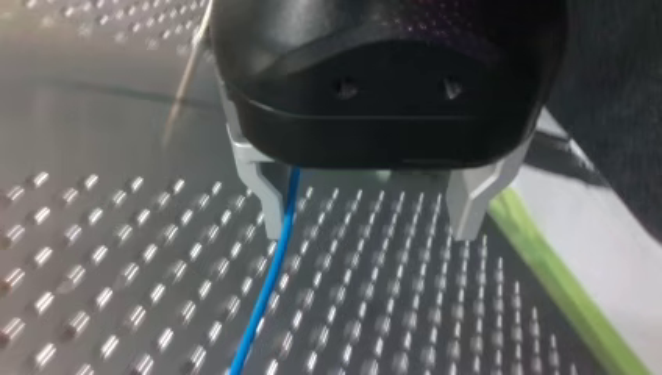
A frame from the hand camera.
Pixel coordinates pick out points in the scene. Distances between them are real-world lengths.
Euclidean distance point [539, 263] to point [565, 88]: 0.432 m
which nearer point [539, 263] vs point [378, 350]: Point [378, 350]
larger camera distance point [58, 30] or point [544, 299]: Point [544, 299]
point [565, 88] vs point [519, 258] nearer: Point [519, 258]
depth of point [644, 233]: 0.543 m
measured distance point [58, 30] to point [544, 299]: 0.358 m
